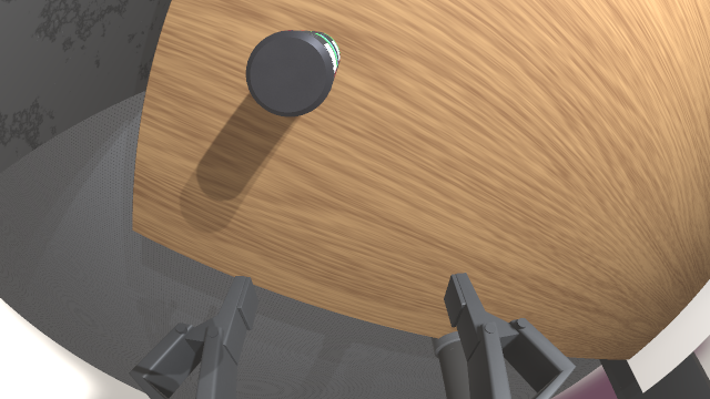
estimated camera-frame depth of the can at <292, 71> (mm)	156
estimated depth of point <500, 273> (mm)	440
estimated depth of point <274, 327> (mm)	1620
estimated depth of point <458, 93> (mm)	292
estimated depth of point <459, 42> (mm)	263
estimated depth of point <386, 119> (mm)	308
